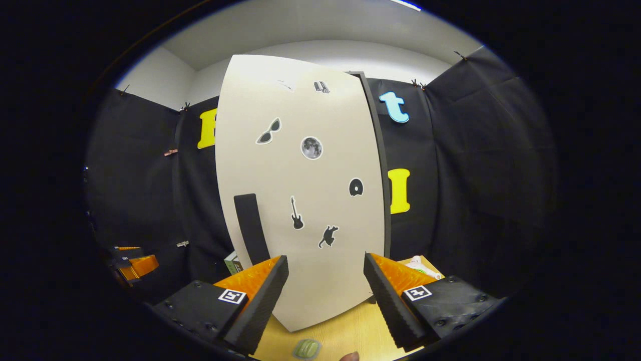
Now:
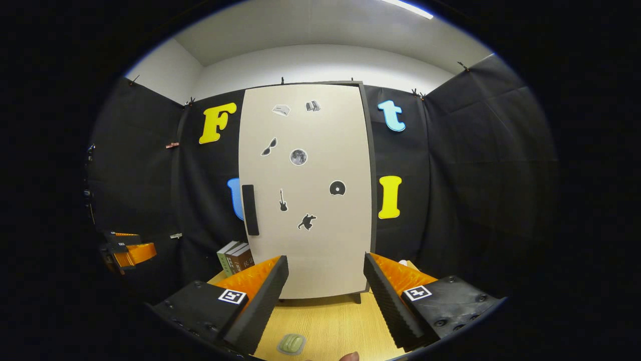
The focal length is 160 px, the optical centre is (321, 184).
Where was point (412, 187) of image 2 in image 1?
[420, 179]
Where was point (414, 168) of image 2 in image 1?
[421, 159]
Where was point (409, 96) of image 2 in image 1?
[409, 87]
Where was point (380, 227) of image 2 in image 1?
[392, 221]
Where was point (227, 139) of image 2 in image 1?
hidden
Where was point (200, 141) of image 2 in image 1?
[199, 146]
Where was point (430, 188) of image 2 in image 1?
[439, 179]
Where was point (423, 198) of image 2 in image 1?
[433, 190]
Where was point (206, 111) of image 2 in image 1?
[202, 115]
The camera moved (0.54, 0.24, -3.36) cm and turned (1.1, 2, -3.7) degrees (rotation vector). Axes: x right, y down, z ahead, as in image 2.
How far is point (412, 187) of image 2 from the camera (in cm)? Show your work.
Match in image 1: (420, 179)
Lens distortion: too large to triangulate
Depth by eye ≈ 97.6 cm
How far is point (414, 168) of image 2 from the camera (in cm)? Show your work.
Match in image 1: (421, 159)
Lens distortion: too large to triangulate
Depth by eye ≈ 96.6 cm
